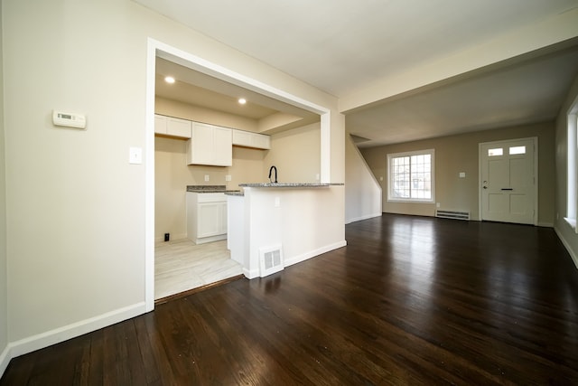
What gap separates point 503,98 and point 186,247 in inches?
237

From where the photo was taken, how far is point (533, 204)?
5359 millimetres

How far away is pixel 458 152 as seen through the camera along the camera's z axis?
6422 millimetres

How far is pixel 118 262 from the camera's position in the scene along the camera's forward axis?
168 cm

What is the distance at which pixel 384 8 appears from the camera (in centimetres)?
179

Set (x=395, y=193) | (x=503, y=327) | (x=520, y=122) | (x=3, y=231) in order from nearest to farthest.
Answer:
1. (x=3, y=231)
2. (x=503, y=327)
3. (x=520, y=122)
4. (x=395, y=193)

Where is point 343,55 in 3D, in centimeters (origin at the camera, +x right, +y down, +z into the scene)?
(63, -158, 247)

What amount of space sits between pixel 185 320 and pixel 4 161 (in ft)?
5.11

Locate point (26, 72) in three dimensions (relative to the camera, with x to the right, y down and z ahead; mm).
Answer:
(-1670, -765, 1363)

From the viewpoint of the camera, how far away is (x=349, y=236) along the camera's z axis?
4480 millimetres

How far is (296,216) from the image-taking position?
299 cm

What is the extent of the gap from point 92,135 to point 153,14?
117 cm

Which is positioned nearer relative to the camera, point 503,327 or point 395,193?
point 503,327

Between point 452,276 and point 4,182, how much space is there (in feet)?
12.9

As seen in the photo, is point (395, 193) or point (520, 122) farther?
point (395, 193)

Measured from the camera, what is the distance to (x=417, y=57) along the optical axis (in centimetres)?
248

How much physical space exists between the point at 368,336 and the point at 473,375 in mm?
557

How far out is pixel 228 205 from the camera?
126 inches

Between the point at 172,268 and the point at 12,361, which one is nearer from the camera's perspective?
the point at 12,361

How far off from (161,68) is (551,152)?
8.11 m

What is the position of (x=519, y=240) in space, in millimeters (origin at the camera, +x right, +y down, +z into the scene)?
(4335, 882, 4023)

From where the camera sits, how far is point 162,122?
377 cm

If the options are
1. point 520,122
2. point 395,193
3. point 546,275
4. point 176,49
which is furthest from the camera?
point 395,193
